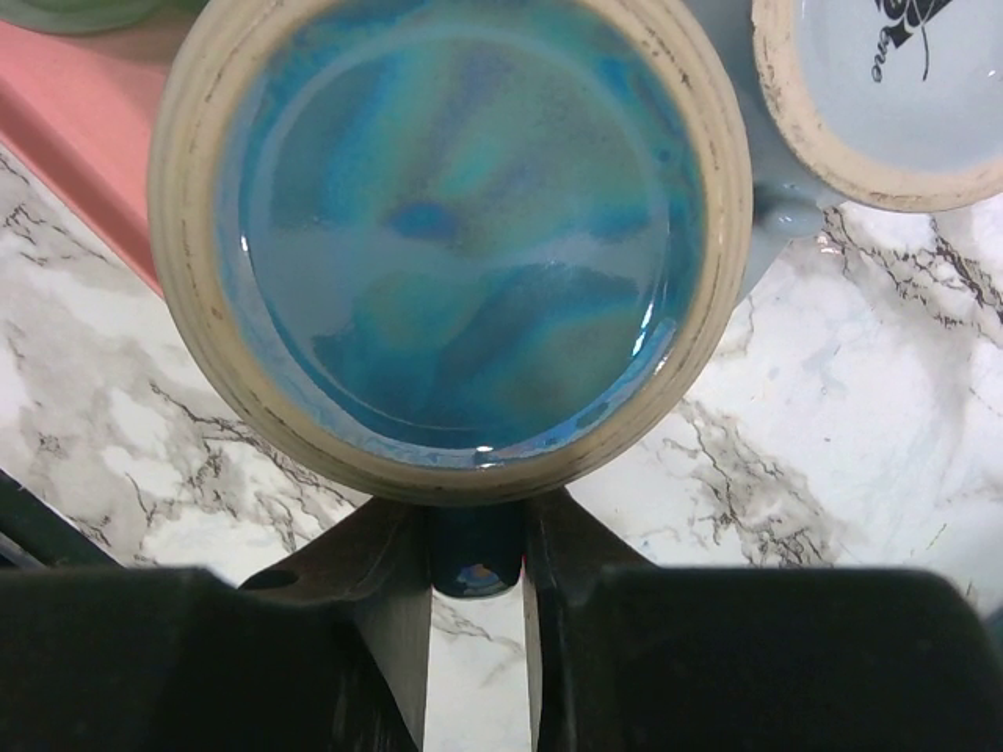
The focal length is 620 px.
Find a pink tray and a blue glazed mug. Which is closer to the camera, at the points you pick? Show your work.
Pink tray: pixel (79, 94), depth ~ 16.7 cm
Blue glazed mug: pixel (450, 226), depth ~ 8.7 cm
Depths: 8.7 < 16.7
Closer: blue glazed mug
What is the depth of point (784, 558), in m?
0.252
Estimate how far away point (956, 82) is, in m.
0.102
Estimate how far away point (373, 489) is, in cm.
9.7
